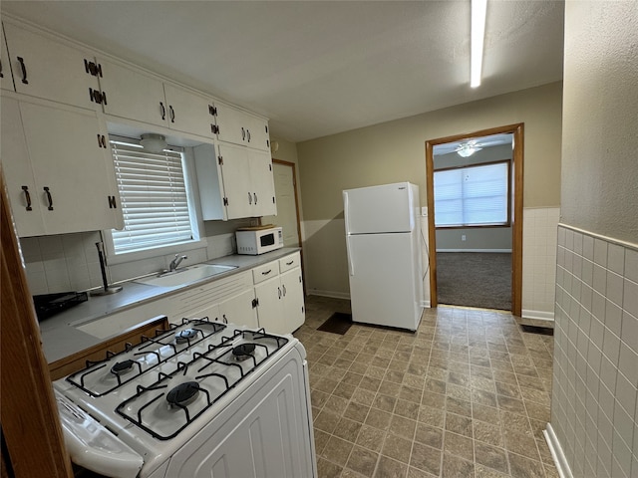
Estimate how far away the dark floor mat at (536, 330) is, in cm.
264.5
